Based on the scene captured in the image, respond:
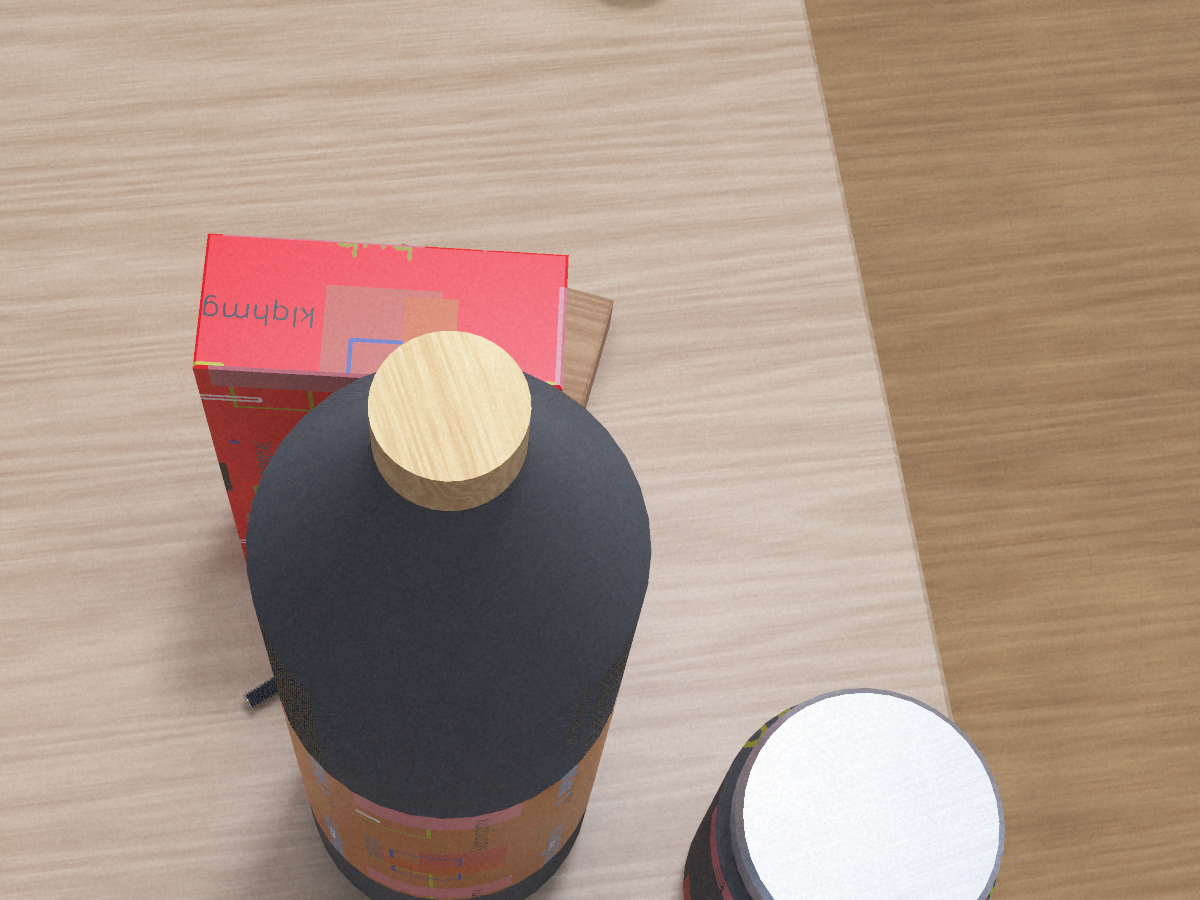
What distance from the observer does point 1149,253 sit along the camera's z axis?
153.3 cm

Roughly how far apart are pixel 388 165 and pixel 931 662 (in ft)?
0.840

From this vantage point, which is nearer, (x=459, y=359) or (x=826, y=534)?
(x=459, y=359)

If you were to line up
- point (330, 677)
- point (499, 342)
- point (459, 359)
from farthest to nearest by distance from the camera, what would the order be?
point (499, 342), point (330, 677), point (459, 359)

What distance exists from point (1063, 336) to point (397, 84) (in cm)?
82.8

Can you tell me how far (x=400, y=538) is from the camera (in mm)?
420

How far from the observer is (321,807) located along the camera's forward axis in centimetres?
59.3

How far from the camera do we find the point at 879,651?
713 mm

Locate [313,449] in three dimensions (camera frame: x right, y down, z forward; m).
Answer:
(-0.060, 0.000, 0.451)

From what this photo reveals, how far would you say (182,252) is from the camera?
74.9cm

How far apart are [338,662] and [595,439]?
0.240ft

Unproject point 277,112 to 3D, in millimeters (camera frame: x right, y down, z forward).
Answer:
(-115, -120, 772)

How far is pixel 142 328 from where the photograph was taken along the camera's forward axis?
0.738 m

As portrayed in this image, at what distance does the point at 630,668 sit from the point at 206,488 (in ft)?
0.500

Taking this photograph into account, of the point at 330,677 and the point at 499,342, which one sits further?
the point at 499,342

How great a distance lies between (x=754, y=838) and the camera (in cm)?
57.1

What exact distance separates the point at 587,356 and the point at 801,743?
185mm

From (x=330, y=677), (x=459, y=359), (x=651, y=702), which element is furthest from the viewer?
(x=651, y=702)

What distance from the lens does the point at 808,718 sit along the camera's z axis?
0.584 meters

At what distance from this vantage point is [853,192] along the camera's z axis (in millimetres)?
1536

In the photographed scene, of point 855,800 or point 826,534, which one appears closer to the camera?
point 855,800

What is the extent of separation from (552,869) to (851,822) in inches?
4.95

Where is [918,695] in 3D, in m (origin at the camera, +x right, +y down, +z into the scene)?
(0.104, 0.080, 0.708)
